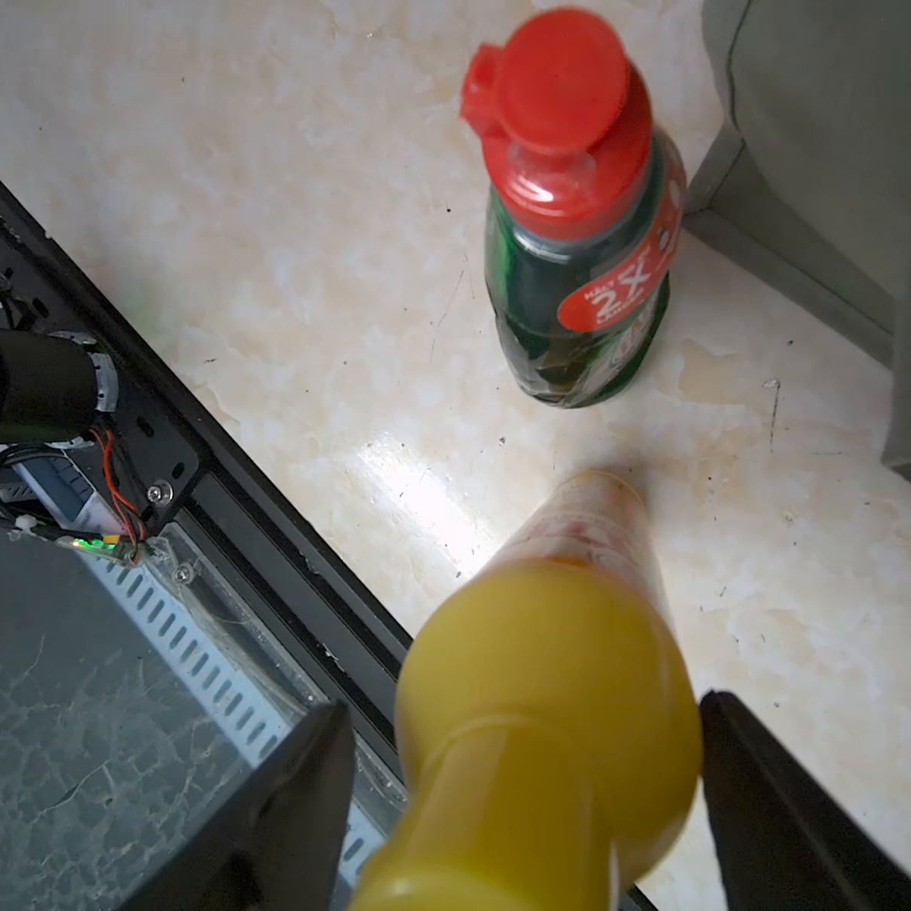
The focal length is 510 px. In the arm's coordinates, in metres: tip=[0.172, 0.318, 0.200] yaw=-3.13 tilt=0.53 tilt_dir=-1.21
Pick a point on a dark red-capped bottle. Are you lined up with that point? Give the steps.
Dark red-capped bottle: pixel (586, 172)
Spot straight below the gripper: (596, 550)
Error right in the image ≈ 0.011 m
Error up in the image ≈ 0.093 m
Image right, in the arm's axes = (cos(yaw), sin(yaw)) = (cos(-3.13), sin(-3.13)) = (-1.000, -0.012)
Image up, in the arm's axes = (-sin(yaw), cos(yaw)) = (0.012, -1.000)
Move = error right × image right + error up × image up = 0.011 × (-1.000, -0.012) + 0.093 × (0.012, -1.000) = (-0.010, -0.093) m
New position = tip + move = (0.172, 0.318) + (-0.010, -0.093) = (0.162, 0.225) m
Distance to move = √((-0.010)² + (-0.093)²) = 0.094 m
Lined up (within 0.02 m)? 0.094 ≥ 0.02, so no
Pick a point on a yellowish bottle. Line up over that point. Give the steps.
Yellowish bottle: pixel (546, 700)
Spot straight below the gripper: (596, 550)
Error right in the image ≈ 0.007 m (as if seen from straight overhead; perspective puts the point's pixel left of the landing spot)
Error up in the image ≈ 0.014 m (as if seen from straight overhead; perspective puts the point's pixel below the landing spot)
Image right, in the arm's axes = (cos(yaw), sin(yaw)) = (cos(-3.13), sin(-3.13)) = (-1.000, -0.012)
Image up, in the arm's axes = (-sin(yaw), cos(yaw)) = (0.012, -1.000)
Move = error right × image right + error up × image up = 0.007 × (-1.000, -0.012) + 0.014 × (0.012, -1.000) = (-0.007, -0.014) m
New position = tip + move = (0.172, 0.318) + (-0.007, -0.014) = (0.165, 0.304) m
Distance to move = √((-0.007)² + (-0.014)²) = 0.016 m
Lined up already (within 0.02 m)? 0.016 < 0.02, so yes
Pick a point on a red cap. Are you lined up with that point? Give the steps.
Red cap: pixel (556, 99)
Spot straight below the gripper: (596, 550)
Error right in the image ≈ 0.007 m (as if seen from straight overhead; perspective puts the point's pixel left of the landing spot)
Error up in the image ≈ 0.100 m
Image right, in the arm's axes = (cos(yaw), sin(yaw)) = (cos(-3.13), sin(-3.13)) = (-1.000, -0.012)
Image up, in the arm's axes = (-sin(yaw), cos(yaw)) = (0.012, -1.000)
Move = error right × image right + error up × image up = 0.007 × (-1.000, -0.012) + 0.100 × (0.012, -1.000) = (-0.006, -0.100) m
New position = tip + move = (0.172, 0.318) + (-0.006, -0.100) = (0.166, 0.218) m
Distance to move = √((-0.006)² + (-0.100)²) = 0.100 m
Lined up (within 0.02 m)? 0.100 ≥ 0.02, so no
